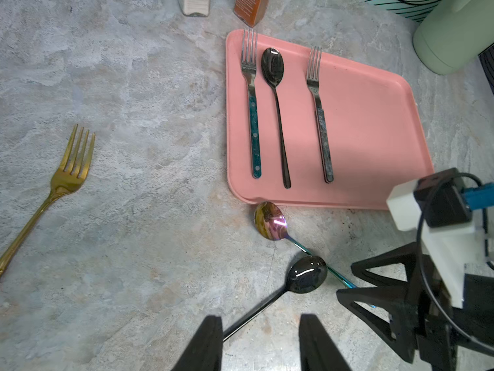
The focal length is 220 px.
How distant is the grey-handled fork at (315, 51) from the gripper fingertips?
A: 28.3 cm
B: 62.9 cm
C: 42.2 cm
C
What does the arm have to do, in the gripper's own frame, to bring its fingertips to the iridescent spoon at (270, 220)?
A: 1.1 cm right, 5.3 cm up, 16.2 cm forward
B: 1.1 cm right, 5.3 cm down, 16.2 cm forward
B
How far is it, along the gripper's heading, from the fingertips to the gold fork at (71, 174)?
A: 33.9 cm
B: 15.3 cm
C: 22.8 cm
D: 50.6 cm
B
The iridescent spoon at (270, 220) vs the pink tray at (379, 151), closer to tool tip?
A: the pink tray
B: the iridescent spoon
B
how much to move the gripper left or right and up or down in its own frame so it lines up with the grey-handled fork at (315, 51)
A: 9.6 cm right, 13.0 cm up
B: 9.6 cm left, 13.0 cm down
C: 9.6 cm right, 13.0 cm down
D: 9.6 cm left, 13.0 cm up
A
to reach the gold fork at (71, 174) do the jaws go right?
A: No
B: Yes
A
